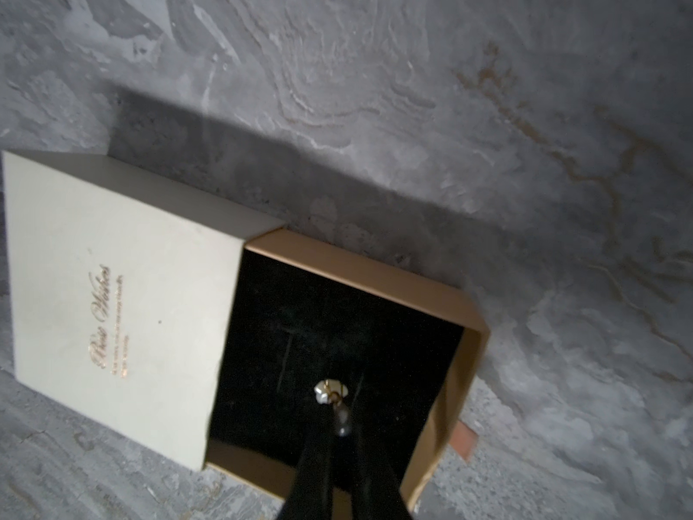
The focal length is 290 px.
**At what distance from the camera does pixel (x=31, y=213) appear?**
10 centimetres

**At what distance from the camera does the jewelry box at (x=113, y=289) appear?**
10 centimetres

**At what distance from the camera does pixel (x=370, y=437) appear?**
8 centimetres

**At what distance from the camera does pixel (x=140, y=364) appear?**
11 centimetres

